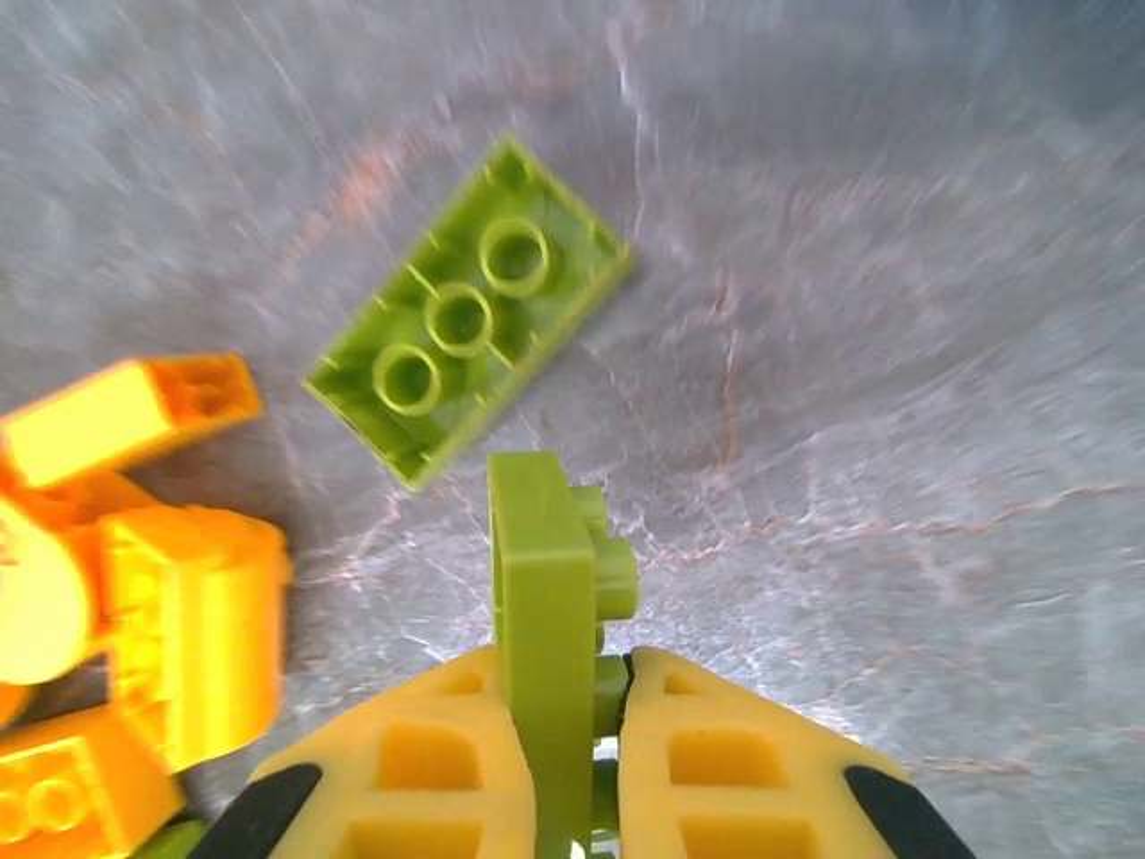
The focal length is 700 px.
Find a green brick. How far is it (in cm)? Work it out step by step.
Position in the image: (519, 260)
Endpoints: (405, 262), (531, 377)
Apparent size = sqrt((531 - 405)^2 + (377 - 262)^2) = 171 px
Physical size: about 3.3 cm
Depth = focal length * physical size / apparent size = 700 * 3.3 / 171 = 13.5 cm
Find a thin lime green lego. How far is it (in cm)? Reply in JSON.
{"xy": [562, 573], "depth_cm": 7.2}
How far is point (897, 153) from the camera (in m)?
0.138
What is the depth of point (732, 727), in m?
0.070
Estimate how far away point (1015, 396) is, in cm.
14.0
